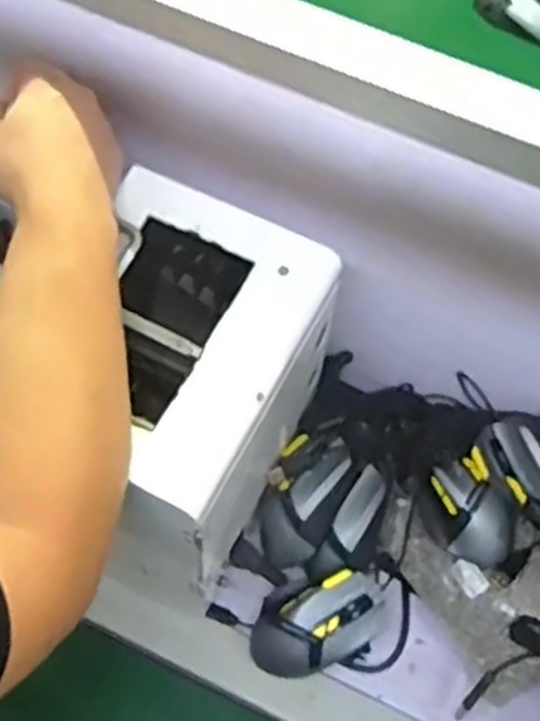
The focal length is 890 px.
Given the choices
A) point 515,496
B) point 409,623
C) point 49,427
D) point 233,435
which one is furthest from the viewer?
point 409,623

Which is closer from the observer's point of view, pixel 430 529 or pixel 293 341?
pixel 293 341

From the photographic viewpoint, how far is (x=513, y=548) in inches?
29.13

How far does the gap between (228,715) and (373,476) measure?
1.240 ft

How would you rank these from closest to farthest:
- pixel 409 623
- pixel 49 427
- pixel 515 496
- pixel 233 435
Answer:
pixel 49 427 → pixel 233 435 → pixel 515 496 → pixel 409 623

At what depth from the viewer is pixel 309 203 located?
2.479 ft

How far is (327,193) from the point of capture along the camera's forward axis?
74.8 centimetres

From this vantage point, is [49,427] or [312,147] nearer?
[49,427]

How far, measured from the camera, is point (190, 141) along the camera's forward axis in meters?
0.733

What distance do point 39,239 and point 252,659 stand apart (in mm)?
411

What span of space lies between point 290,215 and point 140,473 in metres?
0.309

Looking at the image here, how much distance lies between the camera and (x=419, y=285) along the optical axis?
770mm

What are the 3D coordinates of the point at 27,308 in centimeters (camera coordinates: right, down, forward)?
(-14.1, -3.0, 51.8)

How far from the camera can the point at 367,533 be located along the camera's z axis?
2.466ft

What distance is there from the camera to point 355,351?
2.615ft

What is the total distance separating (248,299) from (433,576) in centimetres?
30.6

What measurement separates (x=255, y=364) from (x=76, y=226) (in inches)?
5.64

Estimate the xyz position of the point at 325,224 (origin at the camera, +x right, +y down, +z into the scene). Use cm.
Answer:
(4.7, -11.3, 76.0)

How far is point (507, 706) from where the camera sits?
75.9 cm

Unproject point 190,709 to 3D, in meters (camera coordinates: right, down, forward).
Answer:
(-0.090, 0.395, 0.968)

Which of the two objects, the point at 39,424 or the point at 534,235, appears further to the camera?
the point at 534,235

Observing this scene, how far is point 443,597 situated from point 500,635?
0.054 metres

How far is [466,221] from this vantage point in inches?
28.99
